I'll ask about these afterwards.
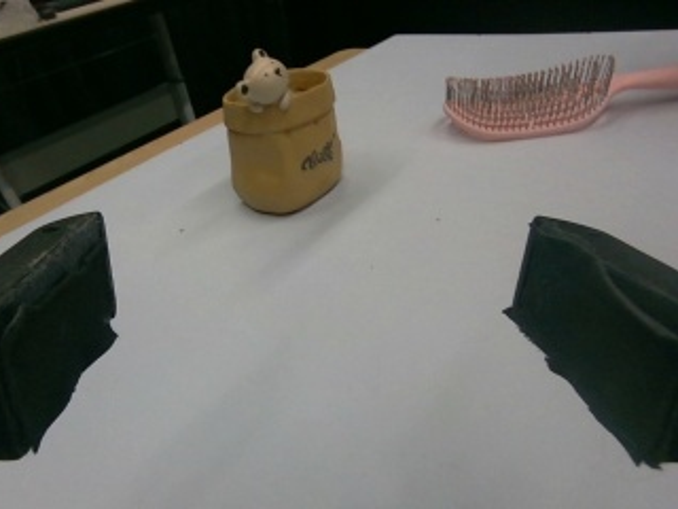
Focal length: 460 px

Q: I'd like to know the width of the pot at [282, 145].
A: 7.4 centimeters
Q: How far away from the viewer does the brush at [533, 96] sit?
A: 36.6 centimeters
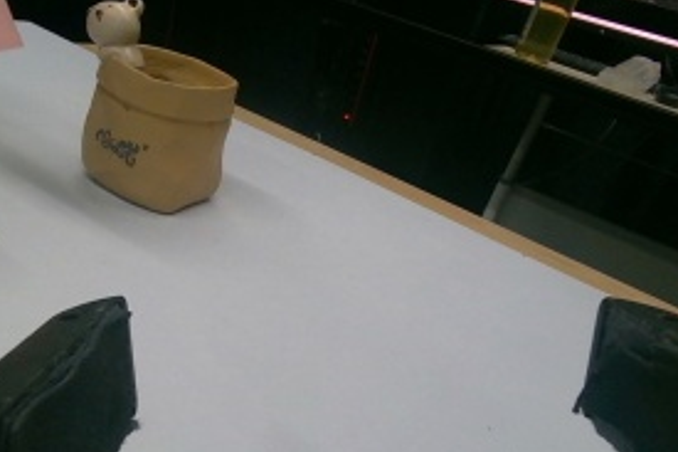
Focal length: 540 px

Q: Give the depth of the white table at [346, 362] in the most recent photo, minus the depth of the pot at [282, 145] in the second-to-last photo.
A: -4.9 centimeters
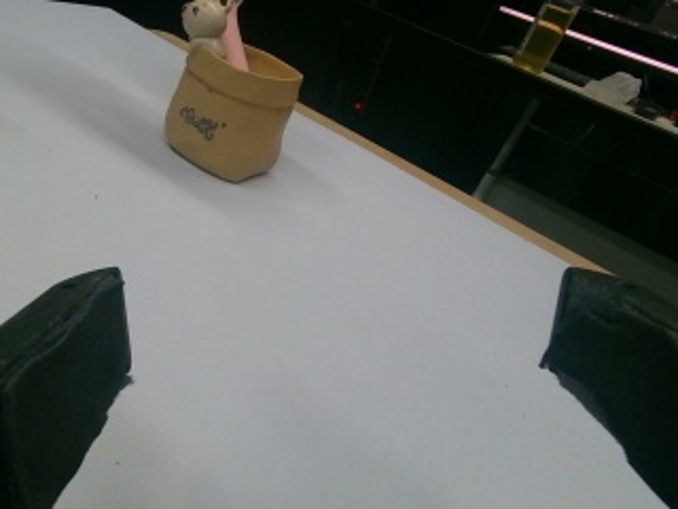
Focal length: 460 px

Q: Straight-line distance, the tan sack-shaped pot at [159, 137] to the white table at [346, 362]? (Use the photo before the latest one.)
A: 16.0 centimeters
